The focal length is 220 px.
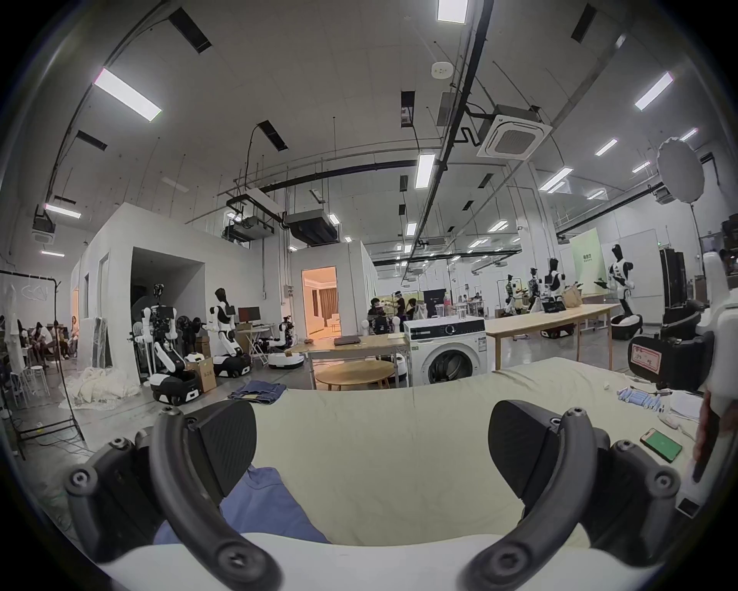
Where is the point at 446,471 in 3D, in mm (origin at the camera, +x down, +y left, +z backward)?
(448, -195, -419)

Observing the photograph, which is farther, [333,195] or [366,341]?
[333,195]

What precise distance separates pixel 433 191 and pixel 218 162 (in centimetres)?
592.7

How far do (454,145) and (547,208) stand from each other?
11.984 ft

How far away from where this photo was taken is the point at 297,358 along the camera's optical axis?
3.877 m

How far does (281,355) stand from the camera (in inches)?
148.62

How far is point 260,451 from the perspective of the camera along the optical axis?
0.535m

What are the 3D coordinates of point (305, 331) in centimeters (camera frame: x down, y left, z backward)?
(111.7, 203.4, -670.6)

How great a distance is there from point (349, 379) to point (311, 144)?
5.677 m

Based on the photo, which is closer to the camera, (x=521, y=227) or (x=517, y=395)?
(x=517, y=395)

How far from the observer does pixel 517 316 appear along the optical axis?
2.042m

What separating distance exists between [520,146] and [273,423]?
4393 millimetres

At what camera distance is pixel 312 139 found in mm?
4514

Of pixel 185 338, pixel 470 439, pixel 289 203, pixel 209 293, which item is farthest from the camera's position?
pixel 289 203

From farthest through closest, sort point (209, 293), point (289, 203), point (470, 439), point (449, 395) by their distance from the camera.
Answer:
1. point (289, 203)
2. point (209, 293)
3. point (449, 395)
4. point (470, 439)

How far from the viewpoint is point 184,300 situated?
407.6 centimetres

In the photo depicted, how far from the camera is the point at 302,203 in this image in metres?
7.610

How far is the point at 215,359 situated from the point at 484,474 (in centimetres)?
404.9

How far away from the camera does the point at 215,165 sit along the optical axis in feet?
14.620

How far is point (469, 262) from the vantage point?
7855mm

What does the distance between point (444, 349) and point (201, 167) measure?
286.21 inches

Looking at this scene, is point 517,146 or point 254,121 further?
point 254,121

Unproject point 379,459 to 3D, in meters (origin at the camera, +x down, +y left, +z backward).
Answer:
(0.470, -0.028, -0.520)
